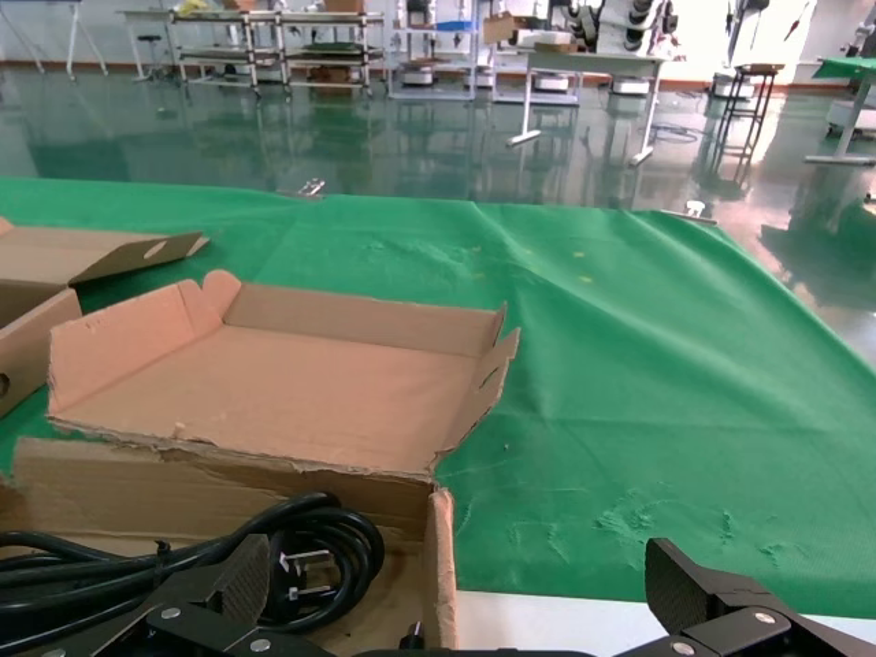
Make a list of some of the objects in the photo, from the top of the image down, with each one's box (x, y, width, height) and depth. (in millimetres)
- metal rack: [387, 0, 92, 101], 4526 mm
- metal rack: [168, 10, 217, 86], 4741 mm
- open cardboard box: [482, 11, 35, 34], 3159 mm
- metal rack: [491, 47, 92, 60], 4147 mm
- white folding table: [506, 51, 159, 115], 2613 mm
- black stool: [719, 63, 65, 83], 3581 mm
- green-topped table: [0, 179, 876, 438], 388 mm
- open cardboard box: [0, 218, 207, 199], 449 mm
- open cardboard box: [0, 271, 519, 383], 329 mm
- black power cable: [0, 493, 385, 163], 224 mm

